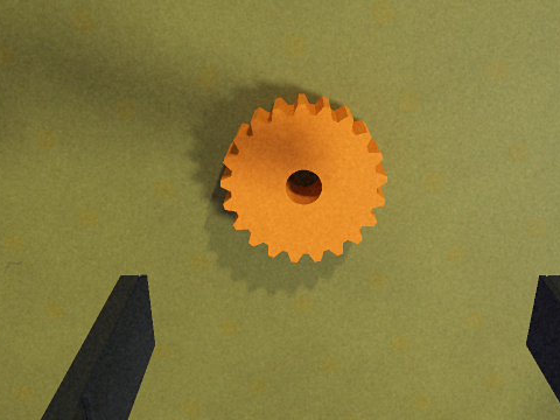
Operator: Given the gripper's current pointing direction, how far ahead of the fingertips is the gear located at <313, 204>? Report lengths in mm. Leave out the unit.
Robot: 71
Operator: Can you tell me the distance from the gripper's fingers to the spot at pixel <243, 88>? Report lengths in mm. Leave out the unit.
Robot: 101
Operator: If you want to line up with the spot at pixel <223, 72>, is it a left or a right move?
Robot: left
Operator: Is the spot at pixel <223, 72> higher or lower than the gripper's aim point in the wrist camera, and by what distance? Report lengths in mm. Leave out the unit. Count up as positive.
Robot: 35
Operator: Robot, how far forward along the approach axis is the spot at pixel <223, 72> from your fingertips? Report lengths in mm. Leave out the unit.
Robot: 93
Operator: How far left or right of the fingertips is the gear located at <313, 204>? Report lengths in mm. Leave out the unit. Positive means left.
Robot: 5
